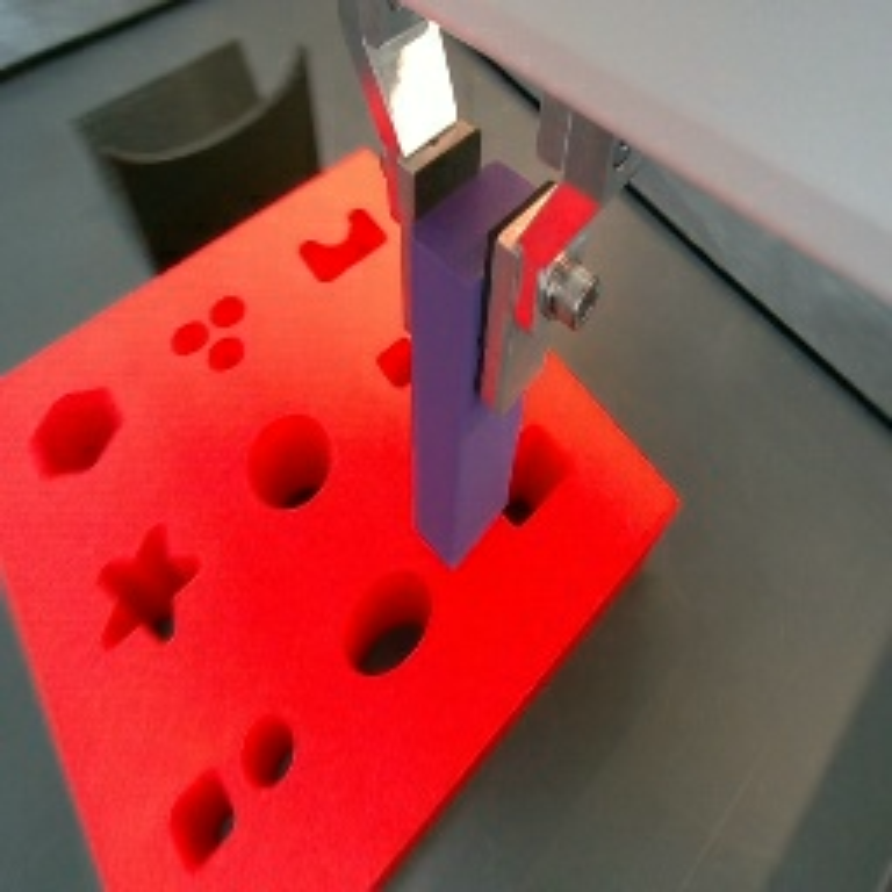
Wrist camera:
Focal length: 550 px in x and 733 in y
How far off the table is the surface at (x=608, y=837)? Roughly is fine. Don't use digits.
zero centimetres
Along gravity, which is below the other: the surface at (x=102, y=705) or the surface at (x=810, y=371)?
the surface at (x=810, y=371)
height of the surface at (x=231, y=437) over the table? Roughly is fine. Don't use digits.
five centimetres
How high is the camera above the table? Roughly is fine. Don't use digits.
twenty-five centimetres
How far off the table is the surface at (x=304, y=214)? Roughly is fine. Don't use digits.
five centimetres
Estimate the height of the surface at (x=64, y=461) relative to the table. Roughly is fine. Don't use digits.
three centimetres
